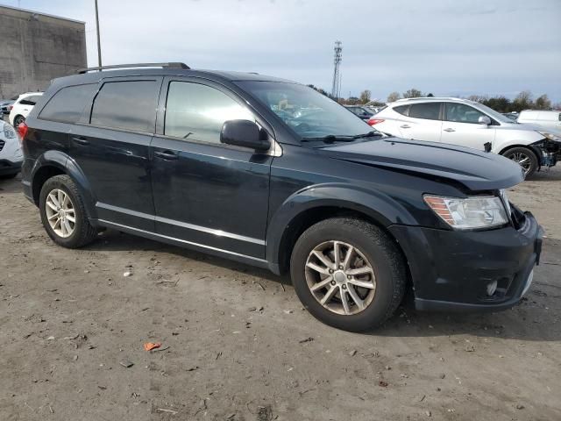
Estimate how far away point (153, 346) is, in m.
2.947
